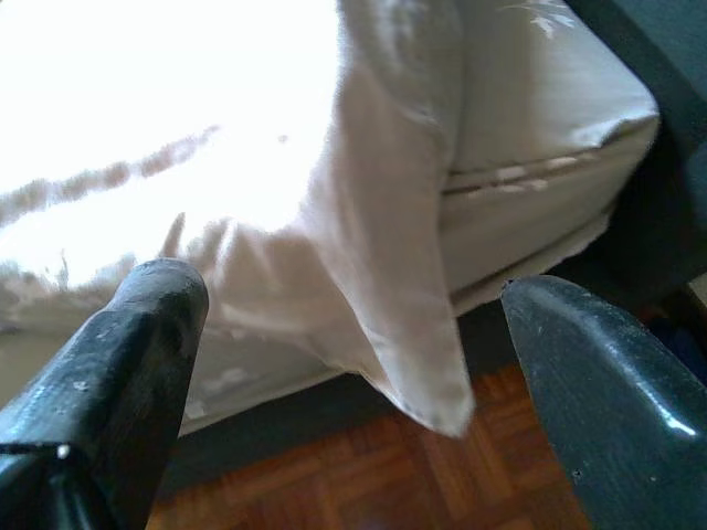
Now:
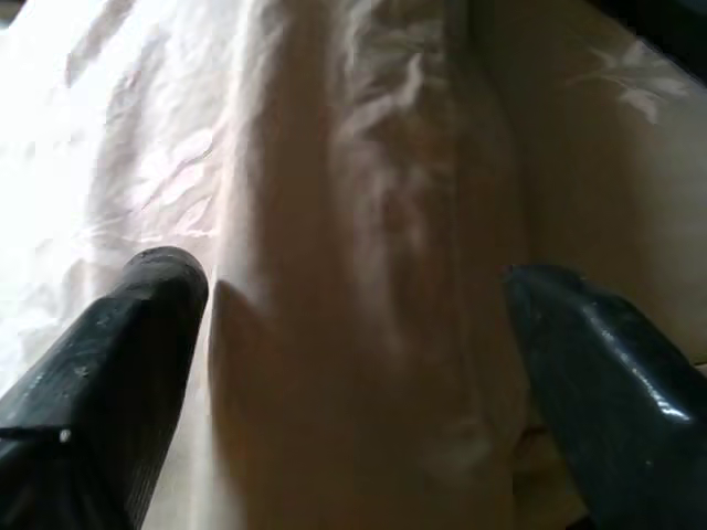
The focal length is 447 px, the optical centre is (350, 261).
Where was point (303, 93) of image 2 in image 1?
out of view
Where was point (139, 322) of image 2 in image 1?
on the gripper
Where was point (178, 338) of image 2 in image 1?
on the gripper
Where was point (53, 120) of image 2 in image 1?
out of view
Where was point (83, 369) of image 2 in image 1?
on the gripper
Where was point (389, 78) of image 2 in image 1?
out of view
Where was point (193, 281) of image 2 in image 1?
on the gripper
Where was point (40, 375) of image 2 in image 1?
on the gripper
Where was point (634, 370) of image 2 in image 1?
on the gripper
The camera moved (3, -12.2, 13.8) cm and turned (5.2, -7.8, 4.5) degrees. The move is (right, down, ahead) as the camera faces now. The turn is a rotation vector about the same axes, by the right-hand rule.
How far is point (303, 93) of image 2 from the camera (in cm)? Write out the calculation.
Match in image 1: out of view, so can't triangulate
Estimated depth ≈ 13.1 cm
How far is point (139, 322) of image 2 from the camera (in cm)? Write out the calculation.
Match in image 1: it moves with the camera, so can't triangulate
Estimated depth ≈ 6.7 cm
